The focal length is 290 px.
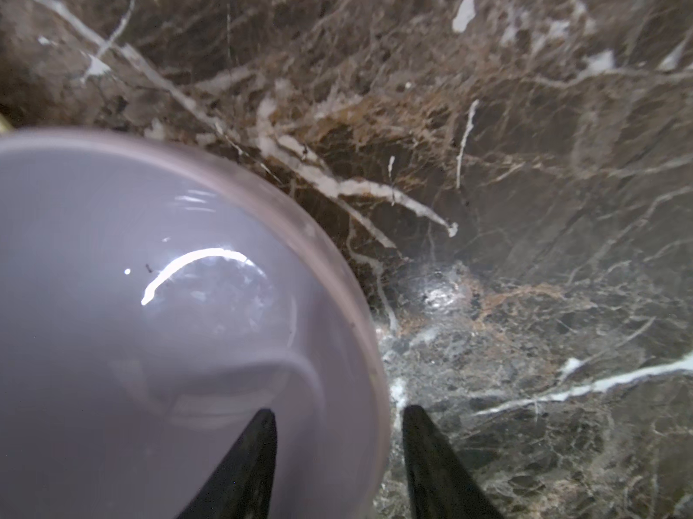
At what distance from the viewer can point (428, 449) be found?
0.07m

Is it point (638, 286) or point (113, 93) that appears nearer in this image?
point (113, 93)

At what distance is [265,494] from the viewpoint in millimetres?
83

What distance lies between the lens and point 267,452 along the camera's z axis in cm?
8.4

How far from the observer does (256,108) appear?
102mm

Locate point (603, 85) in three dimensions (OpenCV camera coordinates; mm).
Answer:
(87, -55, 100)

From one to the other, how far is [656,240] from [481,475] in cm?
12.8

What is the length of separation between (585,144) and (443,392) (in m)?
0.11

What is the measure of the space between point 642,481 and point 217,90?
0.26 metres

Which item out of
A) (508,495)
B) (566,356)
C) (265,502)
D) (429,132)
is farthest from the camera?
(508,495)

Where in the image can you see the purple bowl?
(105, 315)

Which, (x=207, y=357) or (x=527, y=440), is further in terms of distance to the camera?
(x=527, y=440)

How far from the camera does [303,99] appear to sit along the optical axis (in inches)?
3.99

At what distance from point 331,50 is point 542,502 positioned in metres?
0.22

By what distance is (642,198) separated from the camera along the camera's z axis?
11.1cm

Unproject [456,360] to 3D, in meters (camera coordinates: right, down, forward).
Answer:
(0.049, 0.042, 0.132)

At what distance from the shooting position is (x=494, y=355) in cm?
13.1

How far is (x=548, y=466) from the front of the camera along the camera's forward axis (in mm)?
150
